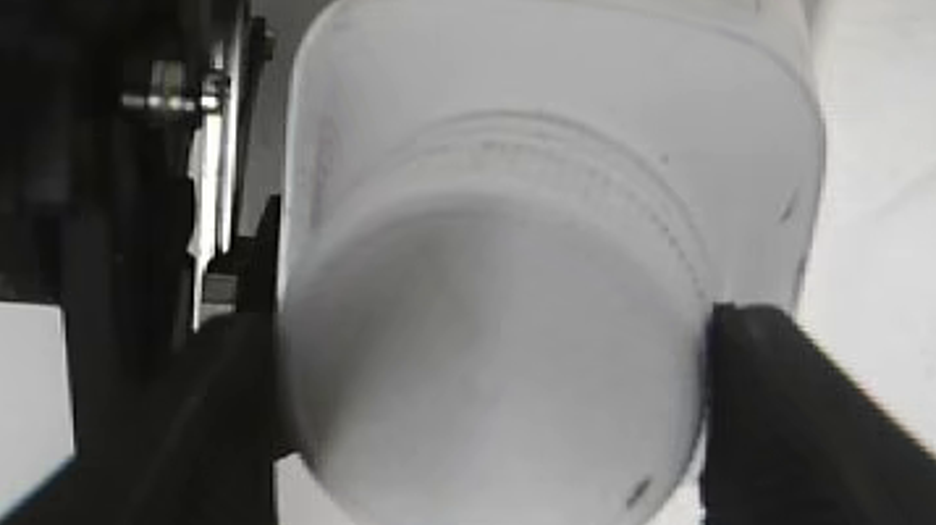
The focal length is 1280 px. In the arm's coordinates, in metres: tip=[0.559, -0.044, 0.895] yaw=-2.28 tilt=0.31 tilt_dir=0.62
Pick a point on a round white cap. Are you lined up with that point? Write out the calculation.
Round white cap: at (488, 371)
Where the gripper would land: (494, 408)
Offset right in the picture ≈ 0.001 m
Offset up in the picture ≈ 0.007 m
Picture right, in the arm's axes = (cos(yaw), sin(yaw)) = (cos(-2.28), sin(-2.28)) = (-0.651, -0.759)
Picture up, in the arm's axes = (-sin(yaw), cos(yaw)) = (0.759, -0.651)
Move = offset right × picture right + offset up × picture up = 0.001 × (-0.651, -0.759) + 0.007 × (0.759, -0.651) = (0.005, -0.005) m
Target = tip + move = (0.559, -0.044) + (0.005, -0.005) = (0.564, -0.049) m
Length of the move = √(0.005² + (-0.005)²) = 0.007 m
Lined up (within 0.02 m)? 0.007 < 0.02, so yes
